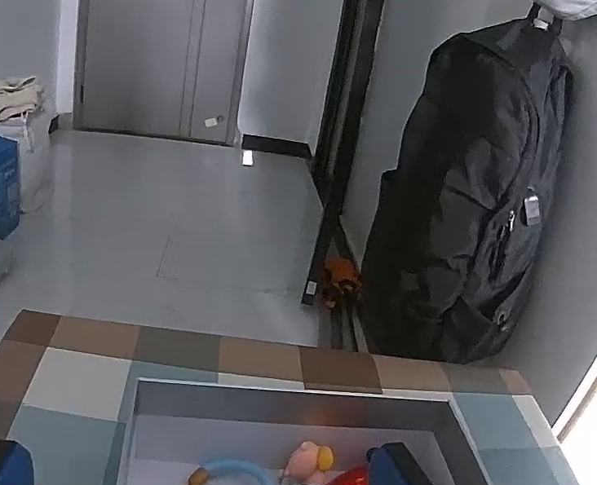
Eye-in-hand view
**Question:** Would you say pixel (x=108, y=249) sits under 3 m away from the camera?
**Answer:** yes

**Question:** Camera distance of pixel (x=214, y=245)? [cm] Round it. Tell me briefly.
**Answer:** The z-distance from the camera to pixel (x=214, y=245) is 149 cm.

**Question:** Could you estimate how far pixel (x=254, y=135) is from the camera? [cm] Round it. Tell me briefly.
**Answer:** The estimated depth of pixel (x=254, y=135) from the camera is 255 cm.

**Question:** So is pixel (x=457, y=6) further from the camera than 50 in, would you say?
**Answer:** no

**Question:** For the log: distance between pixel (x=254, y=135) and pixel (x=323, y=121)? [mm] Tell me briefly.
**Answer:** The distance of pixel (x=254, y=135) from pixel (x=323, y=121) is about 370 mm.

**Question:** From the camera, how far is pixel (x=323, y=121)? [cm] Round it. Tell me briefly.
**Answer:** Seen from the camera, pixel (x=323, y=121) lies at a depth of 241 cm.

